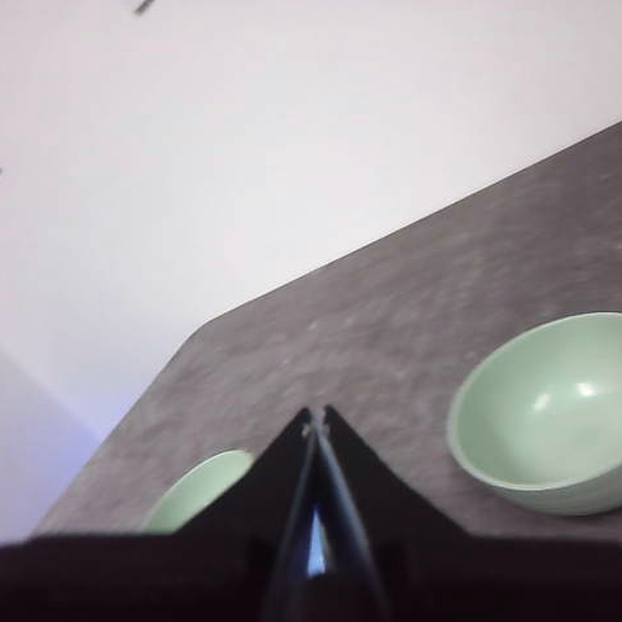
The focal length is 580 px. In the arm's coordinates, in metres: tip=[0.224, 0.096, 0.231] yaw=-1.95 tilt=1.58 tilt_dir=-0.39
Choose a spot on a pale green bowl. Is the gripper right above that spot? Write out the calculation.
Pale green bowl: pixel (570, 420)
Spot straight below the gripper: below the picture
Error right in the picture ≈ 0.071 m
Error up in the picture ≈ 0.222 m
Picture right, in the arm's axes = (cos(yaw), sin(yaw)) = (cos(-1.95), sin(-1.95)) = (-0.370, -0.929)
Picture up, in the arm's axes = (-sin(yaw), cos(yaw)) = (0.929, -0.370)
Move = error right × picture right + error up × picture up = 0.071 × (-0.370, -0.929) + 0.222 × (0.929, -0.370) = (0.180, -0.148) m
Target = tip + move = (0.224, 0.096) + (0.180, -0.148) = (0.404, -0.052) m
Distance to move = √(0.180² + (-0.148)²) = 0.233 m
Lined up (within 0.02 m)? 0.233 ≥ 0.02, so no
